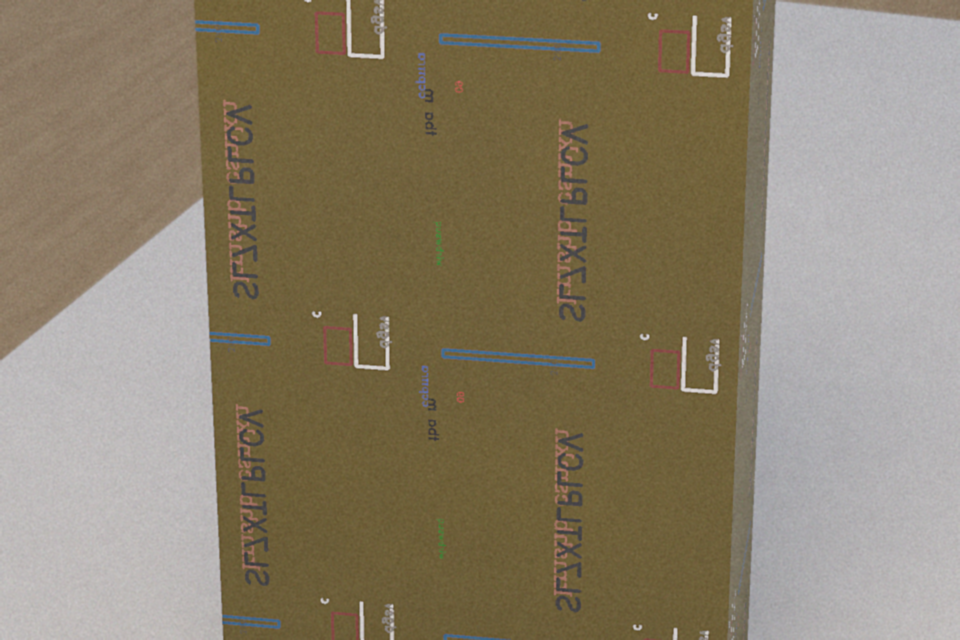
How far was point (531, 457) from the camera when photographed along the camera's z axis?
1.669ft

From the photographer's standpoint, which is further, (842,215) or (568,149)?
(842,215)

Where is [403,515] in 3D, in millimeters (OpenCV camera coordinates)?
(-14, 36, 518)

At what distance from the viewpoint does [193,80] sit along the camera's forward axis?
2707 millimetres

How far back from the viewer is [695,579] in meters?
0.513

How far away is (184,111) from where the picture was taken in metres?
2.628

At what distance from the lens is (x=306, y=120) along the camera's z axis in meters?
0.489

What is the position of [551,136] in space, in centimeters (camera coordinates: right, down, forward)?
(1.2, -3.1, 48.3)

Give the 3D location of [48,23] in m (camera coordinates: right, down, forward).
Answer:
(-0.439, -0.302, 2.865)

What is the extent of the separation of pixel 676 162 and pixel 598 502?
6.8cm

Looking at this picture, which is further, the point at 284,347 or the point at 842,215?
the point at 842,215

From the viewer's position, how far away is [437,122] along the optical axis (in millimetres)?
485

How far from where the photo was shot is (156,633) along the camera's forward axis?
598 millimetres

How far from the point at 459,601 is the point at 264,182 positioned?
89 mm

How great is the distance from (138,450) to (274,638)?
15.2 cm

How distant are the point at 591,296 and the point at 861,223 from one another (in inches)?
12.82

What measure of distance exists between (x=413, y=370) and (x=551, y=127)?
0.054 metres

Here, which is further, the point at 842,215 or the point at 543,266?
the point at 842,215

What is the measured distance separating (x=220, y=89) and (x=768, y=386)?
255mm

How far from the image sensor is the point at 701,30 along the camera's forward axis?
470 millimetres

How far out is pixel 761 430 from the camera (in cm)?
68.6
